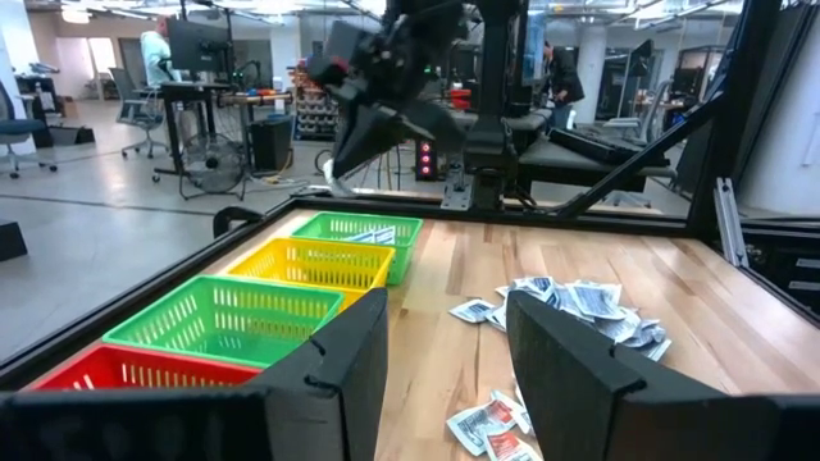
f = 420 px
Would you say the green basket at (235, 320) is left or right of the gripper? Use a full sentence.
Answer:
Relative to the gripper, the green basket at (235, 320) is on the left.
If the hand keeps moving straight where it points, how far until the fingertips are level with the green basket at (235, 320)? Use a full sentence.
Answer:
In the gripper's forward direction, the gap from the tips to the green basket at (235, 320) measures 251 mm.
